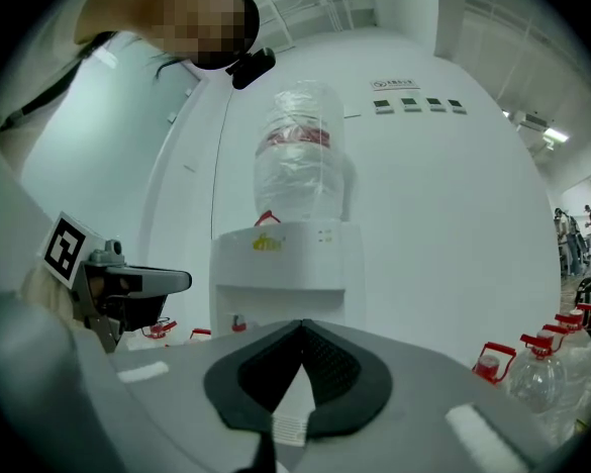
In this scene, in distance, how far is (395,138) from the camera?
492 millimetres

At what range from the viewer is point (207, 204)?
0.79 metres

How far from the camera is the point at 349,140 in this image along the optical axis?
1.862 ft

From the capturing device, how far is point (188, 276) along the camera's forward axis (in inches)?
7.13

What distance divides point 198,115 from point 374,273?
1.55 meters

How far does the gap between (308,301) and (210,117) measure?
1555mm

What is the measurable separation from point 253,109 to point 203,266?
1.03 meters

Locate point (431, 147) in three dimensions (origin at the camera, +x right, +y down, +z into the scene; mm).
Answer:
(532, -362, 429)

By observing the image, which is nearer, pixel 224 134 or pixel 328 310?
pixel 328 310

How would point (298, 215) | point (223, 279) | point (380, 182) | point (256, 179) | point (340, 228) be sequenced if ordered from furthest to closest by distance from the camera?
point (380, 182), point (256, 179), point (298, 215), point (223, 279), point (340, 228)

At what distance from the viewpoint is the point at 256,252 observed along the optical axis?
25.9 cm

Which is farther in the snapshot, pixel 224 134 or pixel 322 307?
pixel 224 134

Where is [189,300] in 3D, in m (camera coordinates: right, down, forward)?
(-0.592, 0.349, 0.716)

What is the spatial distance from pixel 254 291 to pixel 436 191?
64.4 cm

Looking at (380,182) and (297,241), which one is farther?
(380,182)

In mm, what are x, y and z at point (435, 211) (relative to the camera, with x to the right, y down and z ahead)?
(469, -89, 398)

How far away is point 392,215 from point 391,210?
0.059ft

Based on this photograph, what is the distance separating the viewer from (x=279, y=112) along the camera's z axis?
37.3 cm

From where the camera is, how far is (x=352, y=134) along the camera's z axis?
1.860 ft

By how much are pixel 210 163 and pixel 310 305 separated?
1.04 metres

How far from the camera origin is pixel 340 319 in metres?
0.21

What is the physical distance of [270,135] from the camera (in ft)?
1.20

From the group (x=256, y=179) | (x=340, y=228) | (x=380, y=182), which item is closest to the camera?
(x=340, y=228)
